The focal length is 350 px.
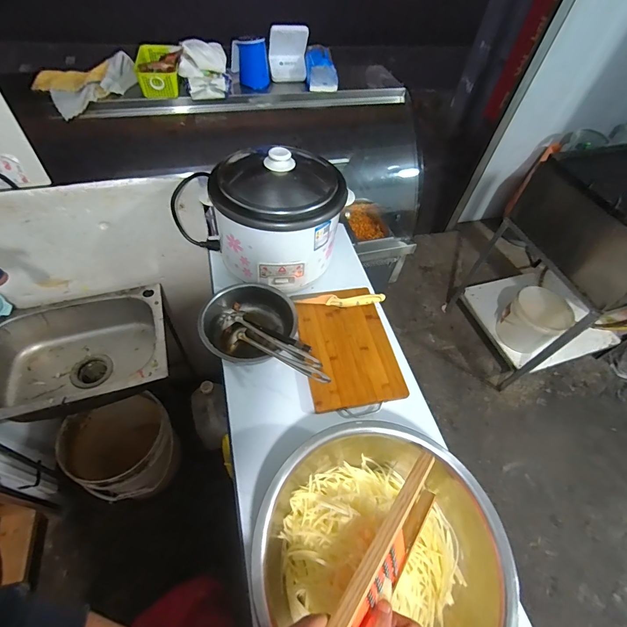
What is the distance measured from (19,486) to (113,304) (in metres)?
0.57

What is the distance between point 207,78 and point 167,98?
12.7 cm

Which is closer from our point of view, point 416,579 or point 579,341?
point 416,579

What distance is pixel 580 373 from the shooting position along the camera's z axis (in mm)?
1763

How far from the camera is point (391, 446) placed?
630 mm

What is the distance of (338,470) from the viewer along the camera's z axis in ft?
2.00

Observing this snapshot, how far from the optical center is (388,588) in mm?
417

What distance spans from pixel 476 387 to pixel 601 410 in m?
0.63

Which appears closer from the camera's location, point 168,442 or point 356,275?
point 356,275

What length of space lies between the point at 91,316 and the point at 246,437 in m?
0.68

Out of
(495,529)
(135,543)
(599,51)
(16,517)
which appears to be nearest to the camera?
(495,529)

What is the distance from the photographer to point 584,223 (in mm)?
1508

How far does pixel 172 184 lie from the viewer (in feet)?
2.73

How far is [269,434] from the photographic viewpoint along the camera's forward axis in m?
0.67

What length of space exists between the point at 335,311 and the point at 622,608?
150.7cm

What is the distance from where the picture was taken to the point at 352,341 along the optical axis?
78.5 centimetres

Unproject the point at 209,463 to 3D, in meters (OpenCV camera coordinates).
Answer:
(-0.407, 0.587, 1.357)

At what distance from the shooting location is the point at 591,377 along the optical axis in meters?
1.78

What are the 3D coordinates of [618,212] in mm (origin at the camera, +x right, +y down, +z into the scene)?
(910, -300, 1036)

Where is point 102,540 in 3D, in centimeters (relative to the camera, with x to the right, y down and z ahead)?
(-72.0, 77.4, 118.6)

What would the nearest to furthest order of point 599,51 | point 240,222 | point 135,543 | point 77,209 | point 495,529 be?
1. point 495,529
2. point 240,222
3. point 77,209
4. point 135,543
5. point 599,51

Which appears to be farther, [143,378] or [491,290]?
[491,290]

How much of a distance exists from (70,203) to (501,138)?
208.4cm
